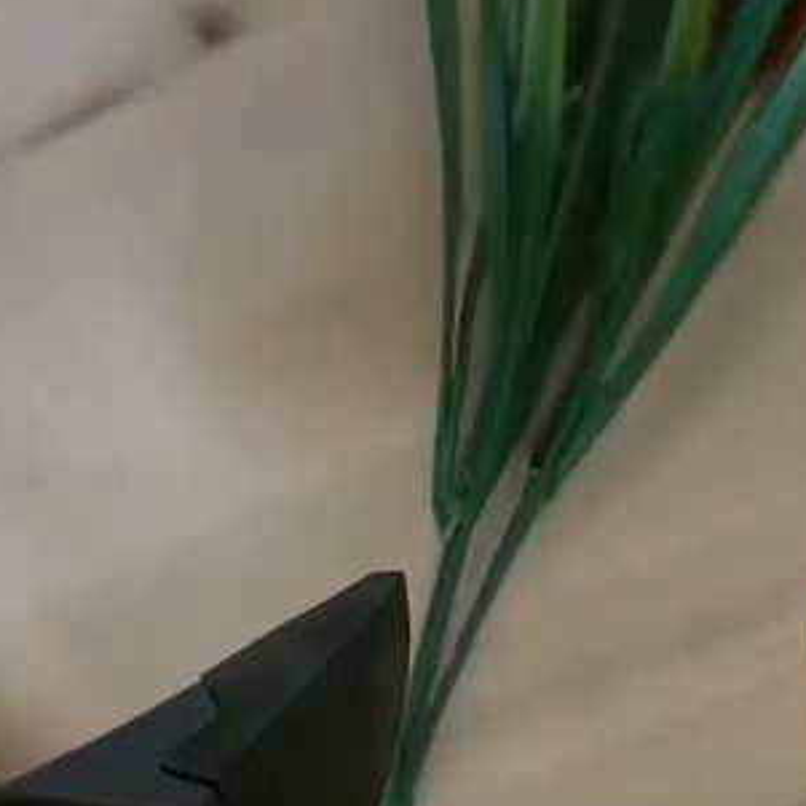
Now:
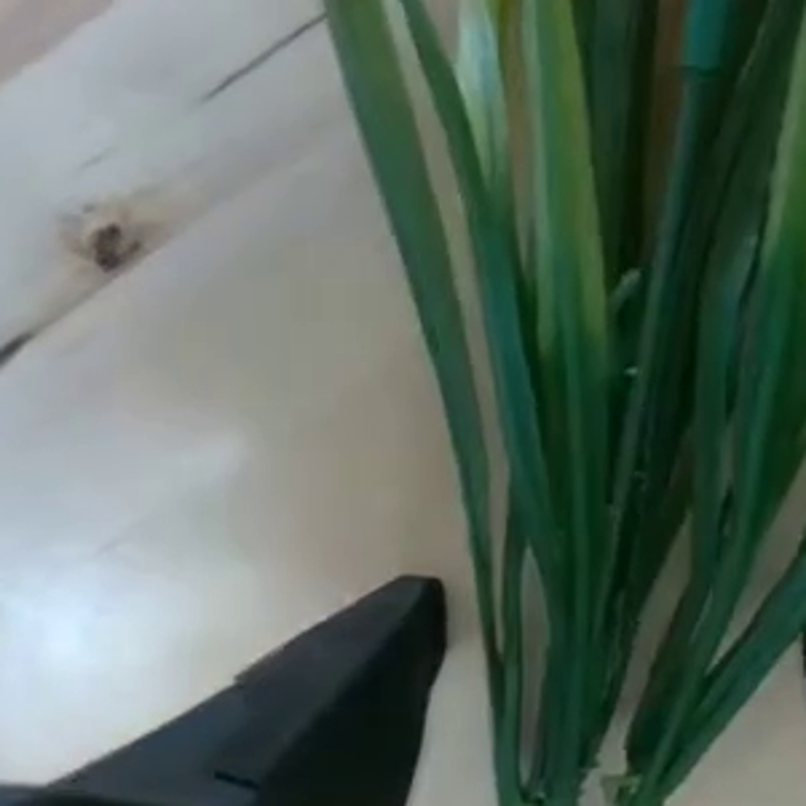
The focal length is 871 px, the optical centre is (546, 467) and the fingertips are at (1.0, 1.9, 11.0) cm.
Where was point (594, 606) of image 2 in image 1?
[523, 335]
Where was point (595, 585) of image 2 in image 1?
[526, 318]
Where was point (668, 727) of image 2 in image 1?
[563, 425]
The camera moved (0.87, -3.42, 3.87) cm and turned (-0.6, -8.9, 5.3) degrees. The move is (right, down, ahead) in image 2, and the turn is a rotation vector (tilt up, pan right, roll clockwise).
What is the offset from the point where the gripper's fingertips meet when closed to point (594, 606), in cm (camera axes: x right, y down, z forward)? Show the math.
Same point in image 1: (523, 335)
Lens distortion: small
Corrected for the turn = (523, 335) rotated by (0.6, 8.9, -5.3) degrees = (646, 321)
Parallax in y = 321 - 606 = -285 px
Pixels from centre = 321 - 467 = -146 px
Depth = (focal length * move down - pixels from centre * move ahead) / parallax = (871 * (-3.42) - (-146) * 3.87) / (-285) = (-2978.82 - (-565.02)) / (-285) = -2413.8 / (-285) = 8.5 cm
Right of the camera = (x - centre x) * depth / focal length = (594 - 546) * 8.5 / 871 = 0.5 cm
Down from the camera = (y - centre y) * depth / focal length = (606 - 467) * 8.5 / 871 = 1.4 cm
Offset = (right, down, depth) - fingertips = (0.5, 1.4, 8.5) - (1.0, 1.9, 11.0) = (-0.5, -0.5, -2.5) cm
Between the fingers? maybe
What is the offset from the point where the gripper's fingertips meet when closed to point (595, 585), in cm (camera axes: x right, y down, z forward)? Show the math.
Same point in image 1: (526, 318)
Lens distortion: small
Corrected for the turn = (526, 318) rotated by (0.6, 8.9, -5.3) degrees = (648, 304)
Parallax in y = 304 - 585 = -281 px
Pixels from centre = 304 - 467 = -163 px
Depth = (focal length * move down - pixels from centre * move ahead) / parallax = (871 * (-3.42) - (-163) * 3.87) / (-281) = (-2978.82 - (-630.81)) / (-281) = -2348.01 / (-281) = 8.4 cm
Right of the camera = (x - centre x) * depth / focal length = (595 - 546) * 8.4 / 871 = 0.5 cm
Down from the camera = (y - centre y) * depth / focal length = (585 - 467) * 8.4 / 871 = 1.1 cm
Offset = (right, down, depth) - fingertips = (0.5, 1.1, 8.4) - (1.0, 1.9, 11.0) = (-0.5, -0.8, -2.6) cm
Between the fingers? maybe
